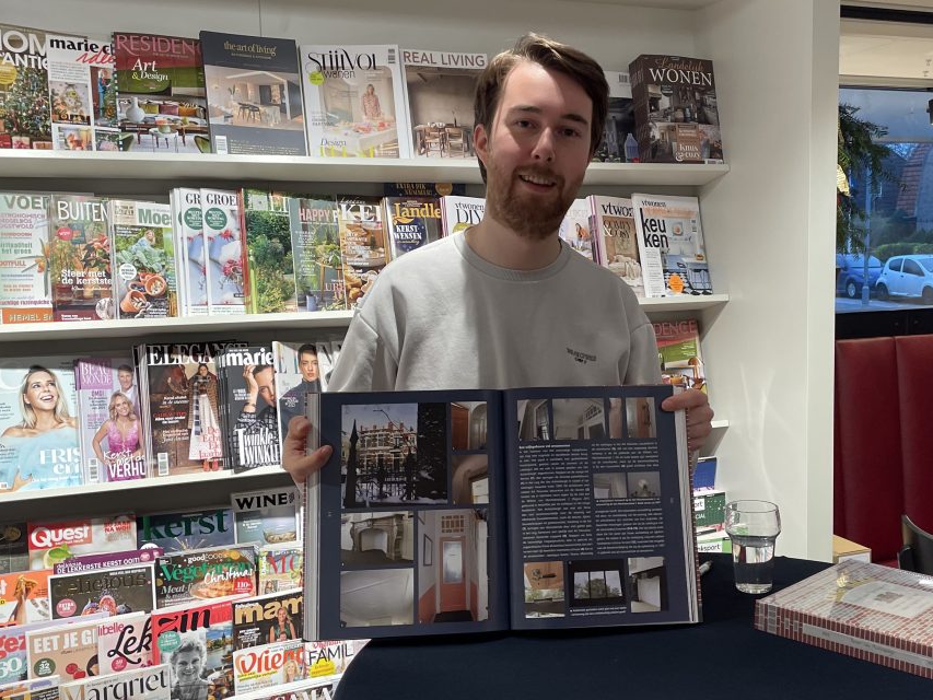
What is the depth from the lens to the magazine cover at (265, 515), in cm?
246.1
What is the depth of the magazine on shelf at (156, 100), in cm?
228.3
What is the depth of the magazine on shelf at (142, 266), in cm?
228.3
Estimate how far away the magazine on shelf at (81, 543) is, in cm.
230.7
